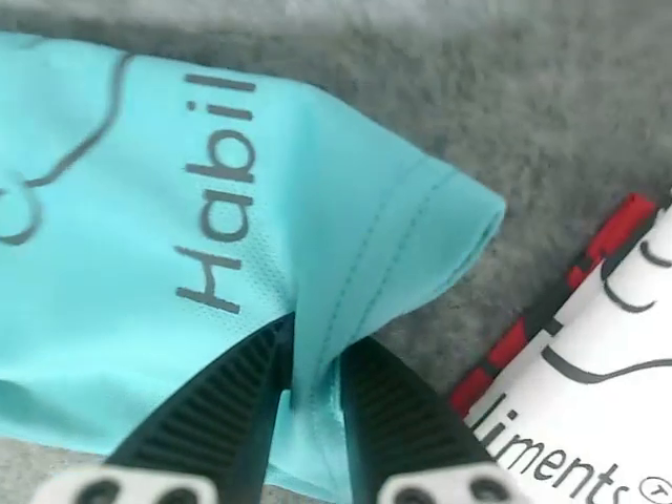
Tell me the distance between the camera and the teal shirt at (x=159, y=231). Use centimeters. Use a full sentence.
The depth at the teal shirt at (x=159, y=231) is 13.3 cm.
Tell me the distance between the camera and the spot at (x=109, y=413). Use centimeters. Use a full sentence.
Looking through the camera, the spot at (x=109, y=413) is about 15.3 cm away.
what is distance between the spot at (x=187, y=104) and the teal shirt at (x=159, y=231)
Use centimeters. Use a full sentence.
Going straight from the spot at (x=187, y=104) to the teal shirt at (x=159, y=231) covers 3.6 cm.
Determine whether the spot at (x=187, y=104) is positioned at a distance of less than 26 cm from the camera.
yes
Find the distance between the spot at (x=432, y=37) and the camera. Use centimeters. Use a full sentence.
The depth of the spot at (x=432, y=37) is 12.7 cm.
